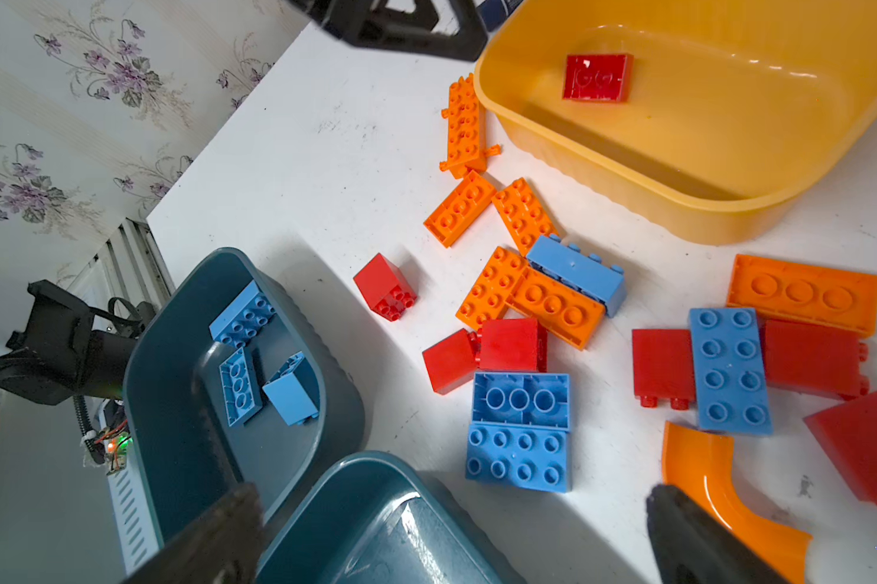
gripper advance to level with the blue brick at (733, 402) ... 3.8 in
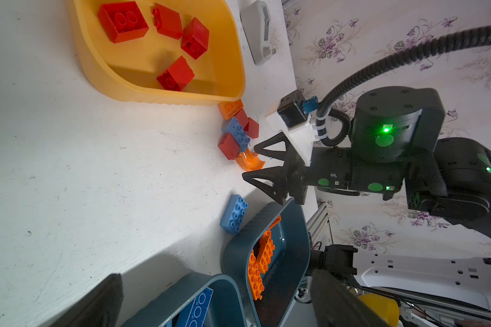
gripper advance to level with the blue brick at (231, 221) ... 8.4 in
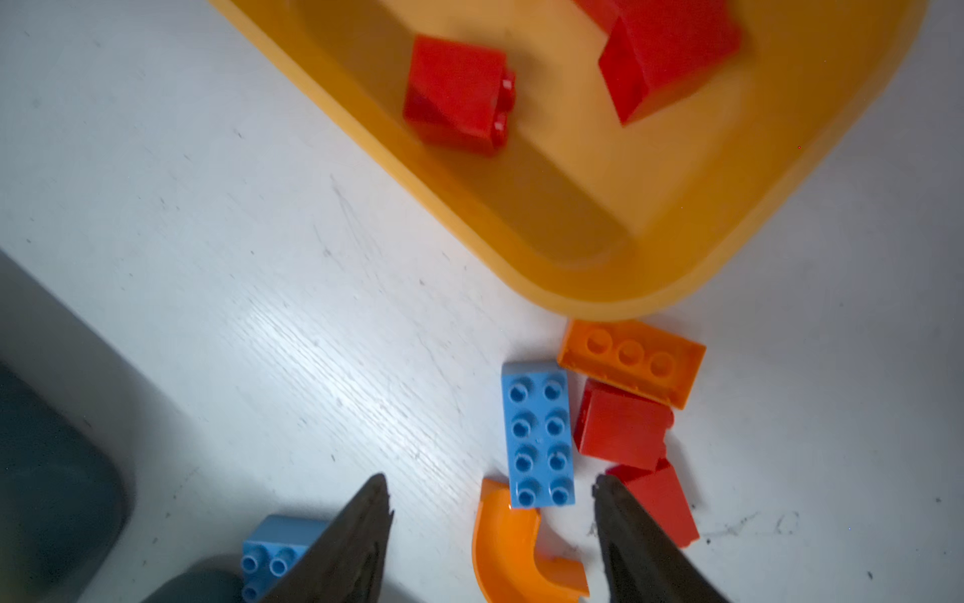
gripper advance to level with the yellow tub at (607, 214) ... 4.1 in
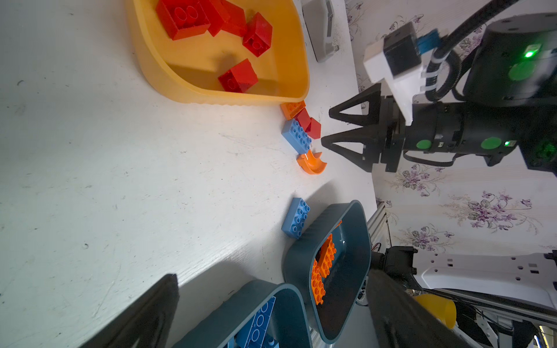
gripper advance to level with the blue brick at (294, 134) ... 11.5 in
